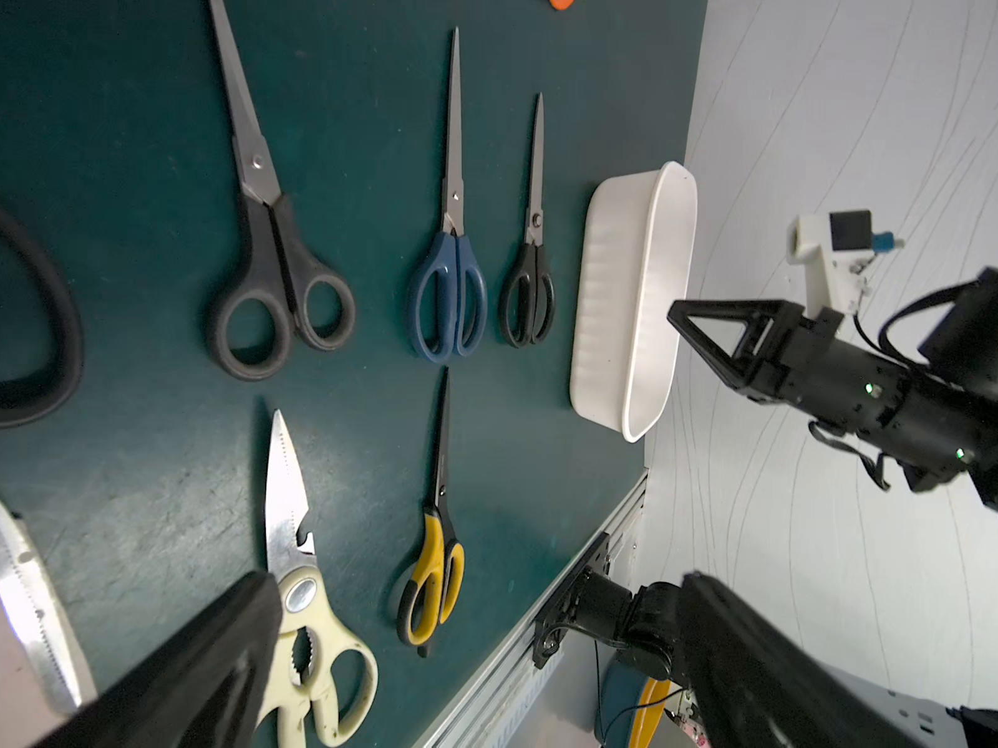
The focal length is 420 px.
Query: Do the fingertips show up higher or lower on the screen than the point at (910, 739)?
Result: higher
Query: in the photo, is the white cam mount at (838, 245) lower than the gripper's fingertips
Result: no
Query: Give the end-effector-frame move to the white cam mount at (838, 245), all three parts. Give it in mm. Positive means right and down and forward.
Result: (266, -20, 251)
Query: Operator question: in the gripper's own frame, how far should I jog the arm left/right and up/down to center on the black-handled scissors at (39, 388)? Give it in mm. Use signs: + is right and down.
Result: (-128, -27)
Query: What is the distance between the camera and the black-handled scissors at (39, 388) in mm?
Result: 121
